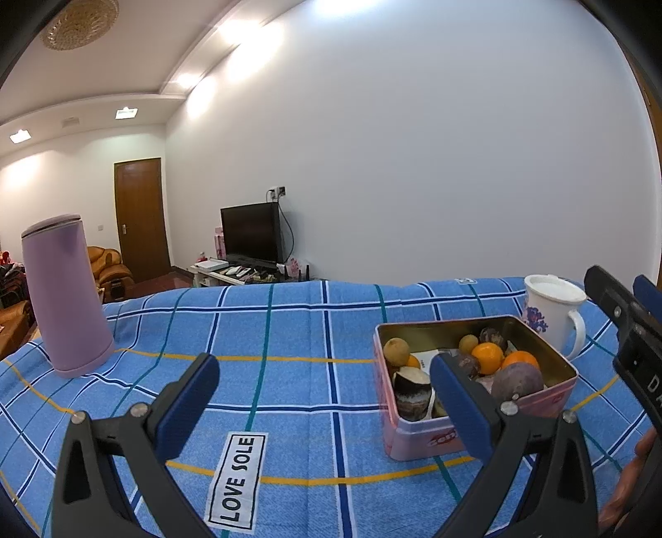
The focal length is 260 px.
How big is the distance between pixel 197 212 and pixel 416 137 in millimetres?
2633

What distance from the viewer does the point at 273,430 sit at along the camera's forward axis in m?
0.20

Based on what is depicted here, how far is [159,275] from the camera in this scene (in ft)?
12.14

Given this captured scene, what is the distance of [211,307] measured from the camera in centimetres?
35.1

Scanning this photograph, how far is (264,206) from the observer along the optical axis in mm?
1719

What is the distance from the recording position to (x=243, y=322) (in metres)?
0.34

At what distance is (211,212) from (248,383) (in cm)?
270.3

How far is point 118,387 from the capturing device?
8.41 inches

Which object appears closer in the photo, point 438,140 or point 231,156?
point 438,140

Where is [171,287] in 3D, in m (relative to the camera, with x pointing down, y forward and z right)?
(0.057, 3.130, -2.147)

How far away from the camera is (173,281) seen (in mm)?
3412

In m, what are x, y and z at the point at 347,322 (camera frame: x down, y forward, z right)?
(0.051, 0.334, 0.032)

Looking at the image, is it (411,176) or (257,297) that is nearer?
(257,297)

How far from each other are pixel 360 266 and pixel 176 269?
3.53 metres

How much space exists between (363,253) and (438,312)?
3.905 feet

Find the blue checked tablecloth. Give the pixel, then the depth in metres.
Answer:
(289, 331), 0.327 metres

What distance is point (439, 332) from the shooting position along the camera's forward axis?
28.6cm

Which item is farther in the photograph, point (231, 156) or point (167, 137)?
point (167, 137)
